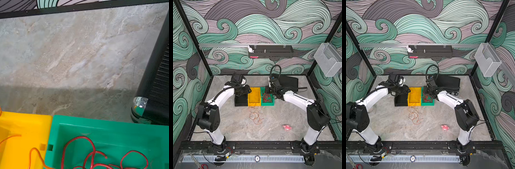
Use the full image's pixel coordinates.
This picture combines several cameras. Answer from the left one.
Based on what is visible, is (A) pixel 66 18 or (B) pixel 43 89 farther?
(A) pixel 66 18

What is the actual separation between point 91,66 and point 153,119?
144 mm

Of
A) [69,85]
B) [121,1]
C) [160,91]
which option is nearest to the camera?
[160,91]

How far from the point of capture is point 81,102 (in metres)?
0.27

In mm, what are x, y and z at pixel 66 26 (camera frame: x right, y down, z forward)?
(-40, -112, 356)

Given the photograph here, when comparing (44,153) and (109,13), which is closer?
(44,153)

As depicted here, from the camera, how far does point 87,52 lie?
0.32 metres

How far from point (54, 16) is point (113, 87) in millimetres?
209

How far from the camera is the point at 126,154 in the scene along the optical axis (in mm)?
206

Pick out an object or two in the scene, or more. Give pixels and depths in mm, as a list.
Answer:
- green bin [112,125]: 167 mm

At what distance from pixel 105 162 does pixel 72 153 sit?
0.04m

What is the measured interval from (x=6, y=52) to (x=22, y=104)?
5.32 inches

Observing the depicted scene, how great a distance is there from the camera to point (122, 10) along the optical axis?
1.126 feet

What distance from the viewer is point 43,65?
1.055 ft

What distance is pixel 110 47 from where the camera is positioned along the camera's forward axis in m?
0.31

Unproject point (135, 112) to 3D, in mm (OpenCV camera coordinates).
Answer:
(58, 31, 195)

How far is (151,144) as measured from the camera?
0.579 feet

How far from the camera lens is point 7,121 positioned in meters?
0.21
